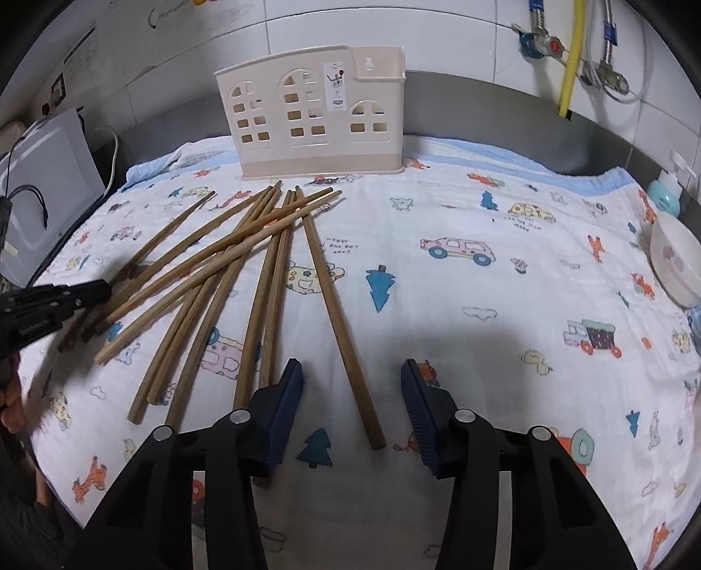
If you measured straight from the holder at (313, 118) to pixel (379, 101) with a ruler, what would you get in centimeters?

about 6.5 centimeters

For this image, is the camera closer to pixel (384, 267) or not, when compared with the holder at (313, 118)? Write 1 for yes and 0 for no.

1

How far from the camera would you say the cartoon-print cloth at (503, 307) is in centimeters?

about 14.7 centimeters

